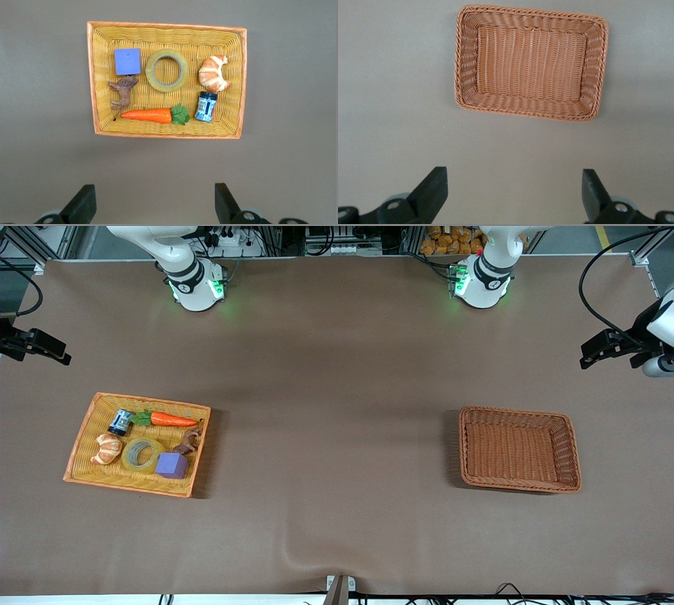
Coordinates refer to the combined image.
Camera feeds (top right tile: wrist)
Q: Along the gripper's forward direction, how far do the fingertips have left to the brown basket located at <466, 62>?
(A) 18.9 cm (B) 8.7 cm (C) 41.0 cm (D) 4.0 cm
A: C
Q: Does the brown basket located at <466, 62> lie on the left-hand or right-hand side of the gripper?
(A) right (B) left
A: B
